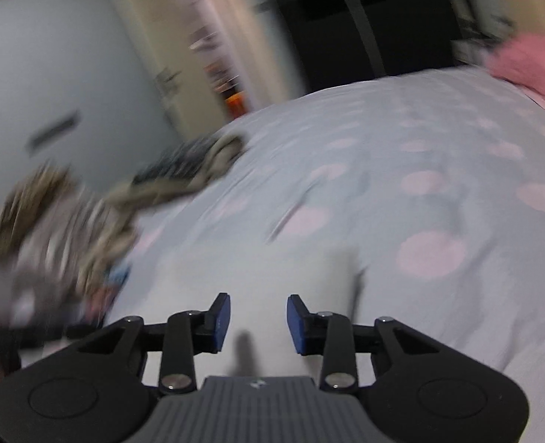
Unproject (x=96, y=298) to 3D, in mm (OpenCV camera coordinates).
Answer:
(-300, 130, 394)

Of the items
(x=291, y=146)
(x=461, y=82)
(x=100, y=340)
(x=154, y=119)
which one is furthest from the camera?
(x=154, y=119)

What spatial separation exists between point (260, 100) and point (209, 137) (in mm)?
3412

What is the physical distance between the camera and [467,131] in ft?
1.461

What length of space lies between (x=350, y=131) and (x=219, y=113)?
246.2 centimetres

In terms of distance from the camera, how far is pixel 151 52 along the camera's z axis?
1.909 m

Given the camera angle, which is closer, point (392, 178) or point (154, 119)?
point (392, 178)

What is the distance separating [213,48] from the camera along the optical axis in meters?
3.825

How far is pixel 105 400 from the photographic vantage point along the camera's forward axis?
1.67 inches

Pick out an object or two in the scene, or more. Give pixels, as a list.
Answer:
- white garment (264, 274)

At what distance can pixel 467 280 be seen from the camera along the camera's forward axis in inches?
7.90

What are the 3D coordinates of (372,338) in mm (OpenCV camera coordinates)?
(35, 40, 86)

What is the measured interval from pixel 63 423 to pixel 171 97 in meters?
2.498

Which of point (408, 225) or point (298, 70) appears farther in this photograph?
point (298, 70)

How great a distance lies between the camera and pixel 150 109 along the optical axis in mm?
2090

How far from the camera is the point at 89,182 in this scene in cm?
159.9

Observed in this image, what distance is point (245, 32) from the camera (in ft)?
11.004

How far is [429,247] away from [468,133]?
1.167ft
